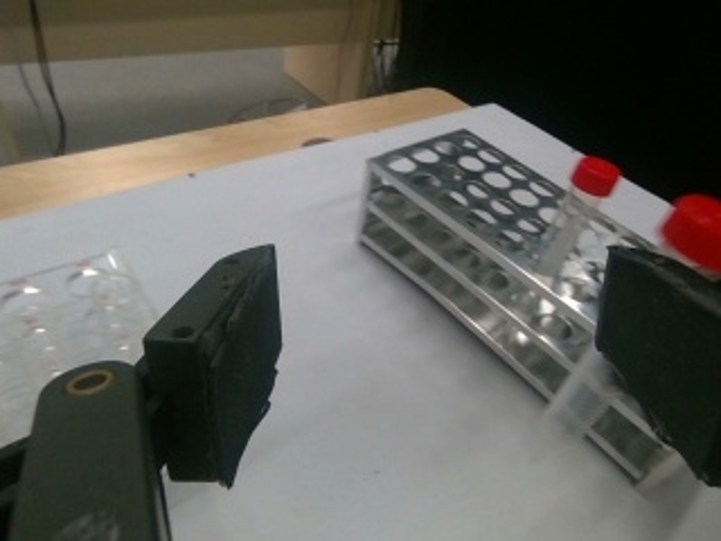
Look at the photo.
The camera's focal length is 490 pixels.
How far away does the point at (147, 197) sit from the point where this was shot? Round it. Answer: Approximately 38 cm.
For the log: distance between the point at (539, 260) and the point at (12, 194)? Round it. Answer: Approximately 39 cm.
What's the camera depth reading for the point at (12, 194)? Round it. Answer: Approximately 39 cm.
